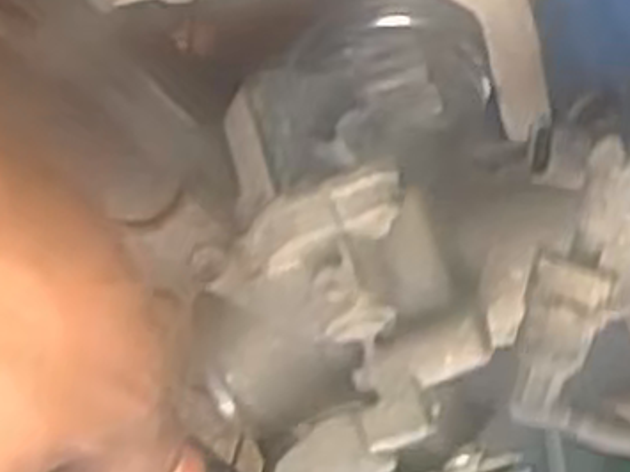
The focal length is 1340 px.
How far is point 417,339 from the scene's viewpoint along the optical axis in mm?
289

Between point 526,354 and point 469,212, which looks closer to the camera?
point 526,354

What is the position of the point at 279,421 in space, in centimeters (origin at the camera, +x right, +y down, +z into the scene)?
(-0.8, 4.4, 31.8)

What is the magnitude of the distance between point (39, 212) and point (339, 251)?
75 mm

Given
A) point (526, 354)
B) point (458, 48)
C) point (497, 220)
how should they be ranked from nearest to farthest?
point (526, 354) → point (497, 220) → point (458, 48)

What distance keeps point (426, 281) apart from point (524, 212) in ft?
0.093

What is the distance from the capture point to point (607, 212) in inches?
10.19

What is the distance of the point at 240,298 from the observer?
0.973 feet

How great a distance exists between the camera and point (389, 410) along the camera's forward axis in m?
0.287

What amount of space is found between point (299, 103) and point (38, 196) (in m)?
0.082

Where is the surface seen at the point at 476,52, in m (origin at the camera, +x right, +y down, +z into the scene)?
(0.102, -0.116, 0.839)

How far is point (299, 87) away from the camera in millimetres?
292

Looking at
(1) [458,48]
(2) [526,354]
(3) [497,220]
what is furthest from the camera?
(1) [458,48]

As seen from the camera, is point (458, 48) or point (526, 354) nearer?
point (526, 354)

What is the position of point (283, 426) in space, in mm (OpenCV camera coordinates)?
(-7, 45, 318)

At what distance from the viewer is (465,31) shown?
0.826m

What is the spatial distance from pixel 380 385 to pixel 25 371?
91 mm

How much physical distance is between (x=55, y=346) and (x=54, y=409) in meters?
0.011

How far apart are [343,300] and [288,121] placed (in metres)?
0.041

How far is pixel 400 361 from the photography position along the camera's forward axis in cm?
28.9

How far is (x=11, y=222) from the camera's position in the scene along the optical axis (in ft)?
0.719

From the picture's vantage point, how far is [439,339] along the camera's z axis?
0.941ft

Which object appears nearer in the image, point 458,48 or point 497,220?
point 497,220
